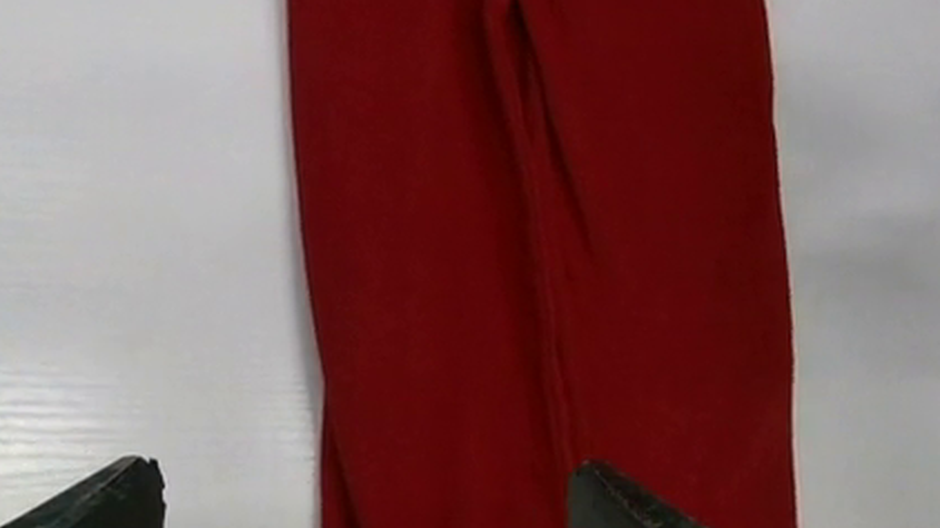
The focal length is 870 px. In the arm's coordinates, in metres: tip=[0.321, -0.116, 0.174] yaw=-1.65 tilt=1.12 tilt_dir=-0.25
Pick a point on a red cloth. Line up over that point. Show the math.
Red cloth: pixel (531, 52)
Spot straight below the gripper: (228, 517)
Offset right in the picture ≈ 0.115 m
Offset up in the picture ≈ 0.190 m
Picture right, in the arm's axes = (cos(yaw), sin(yaw)) = (cos(-1.65), sin(-1.65)) = (-0.079, -0.997)
Picture up, in the arm's axes = (-sin(yaw), cos(yaw)) = (0.997, -0.079)
Move = offset right · picture right + offset up · picture up = 0.115 · (-0.079, -0.997) + 0.190 · (0.997, -0.079) = (0.180, -0.130) m
New position = tip + move = (0.321, -0.116) + (0.180, -0.130) = (0.501, -0.246) m
Length of the move = √(0.180² + (-0.130)²) = 0.222 m
Lined up before moving (within 0.02 m)? 0.222 ≥ 0.02, so no
